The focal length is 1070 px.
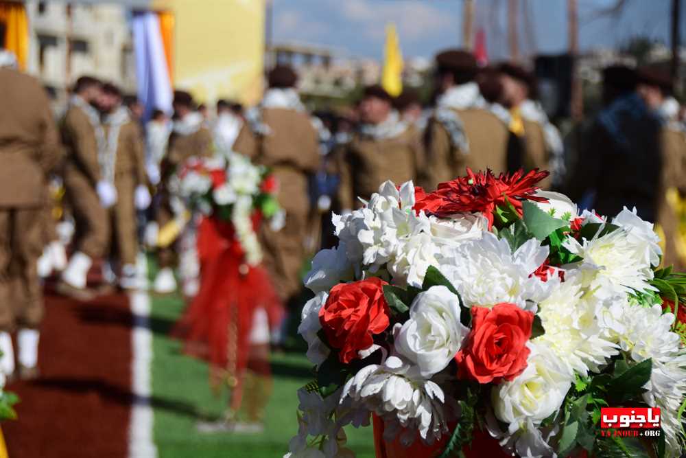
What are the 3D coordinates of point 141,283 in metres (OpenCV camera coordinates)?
(-2.57, 0.70, 13.59)

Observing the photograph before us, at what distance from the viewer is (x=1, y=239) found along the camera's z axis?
24.1ft

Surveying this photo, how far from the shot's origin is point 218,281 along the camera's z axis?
23.7 feet

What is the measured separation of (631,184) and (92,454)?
369 centimetres

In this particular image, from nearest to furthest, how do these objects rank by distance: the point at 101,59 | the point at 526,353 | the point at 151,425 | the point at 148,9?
the point at 526,353 < the point at 151,425 < the point at 148,9 < the point at 101,59

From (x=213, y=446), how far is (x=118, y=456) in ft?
2.11

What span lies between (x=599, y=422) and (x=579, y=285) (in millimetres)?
263

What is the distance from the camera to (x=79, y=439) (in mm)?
6395

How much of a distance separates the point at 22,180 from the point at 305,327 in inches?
220

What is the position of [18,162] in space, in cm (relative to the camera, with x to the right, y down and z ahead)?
(-224, -46, 735)

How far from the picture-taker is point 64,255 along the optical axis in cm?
1571

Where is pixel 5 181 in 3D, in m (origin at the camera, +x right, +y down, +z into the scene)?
(-2.29, -0.32, 7.23)

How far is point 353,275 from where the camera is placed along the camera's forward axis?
2305 millimetres

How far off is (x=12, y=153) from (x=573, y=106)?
847 cm

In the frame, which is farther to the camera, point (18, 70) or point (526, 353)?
point (18, 70)

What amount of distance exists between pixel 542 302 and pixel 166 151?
11622 mm

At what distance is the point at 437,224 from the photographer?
2.21m

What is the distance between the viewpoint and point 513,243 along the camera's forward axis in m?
2.16

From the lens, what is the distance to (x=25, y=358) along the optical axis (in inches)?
312

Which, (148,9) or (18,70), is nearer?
(18,70)

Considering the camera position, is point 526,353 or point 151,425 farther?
point 151,425

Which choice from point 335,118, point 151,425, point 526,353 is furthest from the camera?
point 335,118

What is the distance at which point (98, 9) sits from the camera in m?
52.2
